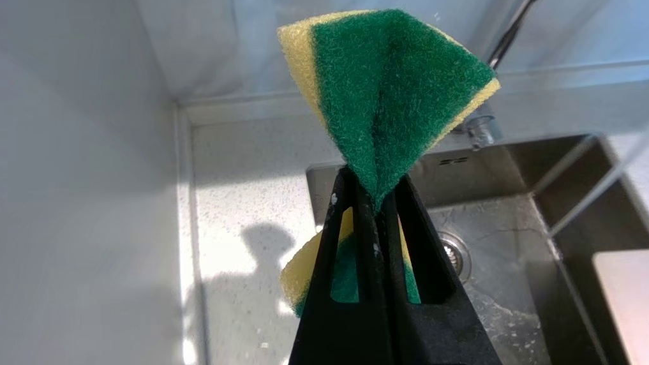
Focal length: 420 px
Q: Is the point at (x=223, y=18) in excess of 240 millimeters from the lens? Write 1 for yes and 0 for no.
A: 1
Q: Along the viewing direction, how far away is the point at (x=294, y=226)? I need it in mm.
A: approximately 530 millimeters
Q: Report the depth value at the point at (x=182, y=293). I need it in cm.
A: approximately 41.5 centimeters
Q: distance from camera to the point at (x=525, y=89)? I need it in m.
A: approximately 0.698 meters
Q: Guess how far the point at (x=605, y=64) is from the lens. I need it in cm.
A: approximately 68.7 centimeters
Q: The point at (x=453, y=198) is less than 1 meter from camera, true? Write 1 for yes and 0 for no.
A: 1
